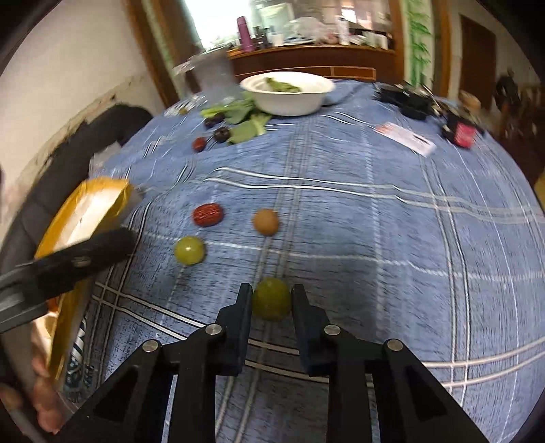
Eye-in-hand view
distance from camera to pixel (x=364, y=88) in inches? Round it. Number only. 14
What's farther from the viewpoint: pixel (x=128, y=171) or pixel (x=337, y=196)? pixel (x=128, y=171)
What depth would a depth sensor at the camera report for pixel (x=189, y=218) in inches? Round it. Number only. 8
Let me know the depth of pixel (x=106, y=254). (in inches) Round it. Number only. 3
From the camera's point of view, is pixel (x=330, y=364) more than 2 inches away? Yes
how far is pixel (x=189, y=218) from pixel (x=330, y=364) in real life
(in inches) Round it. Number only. 7
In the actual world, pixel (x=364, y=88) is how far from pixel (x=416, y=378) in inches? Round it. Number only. 20
